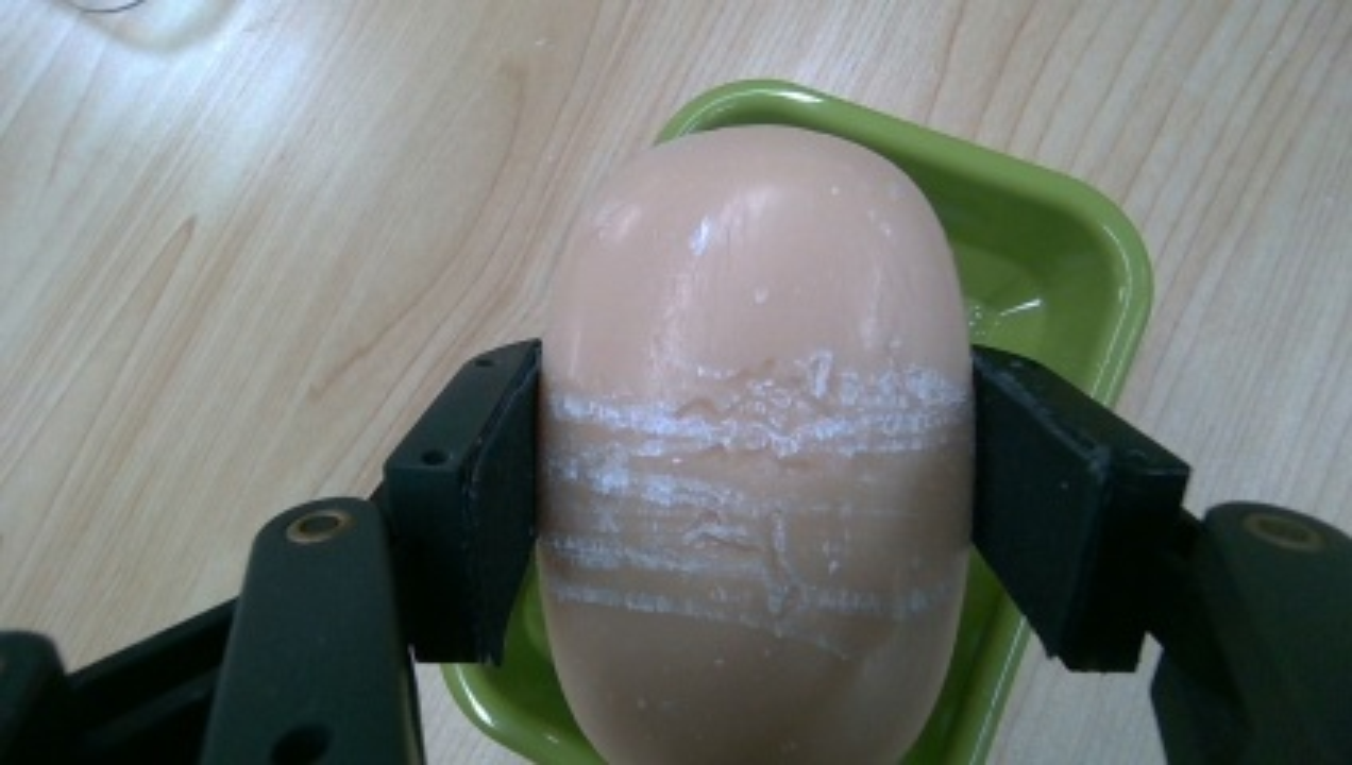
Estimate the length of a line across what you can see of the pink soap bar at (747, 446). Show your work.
Real size ≈ 4.9 cm
Edges: (543, 446), (970, 446)
Size in the image = 970 - 543 = 427 px
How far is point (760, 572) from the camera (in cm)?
7.2
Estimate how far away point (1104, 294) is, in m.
0.12
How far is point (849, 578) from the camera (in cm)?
7.2
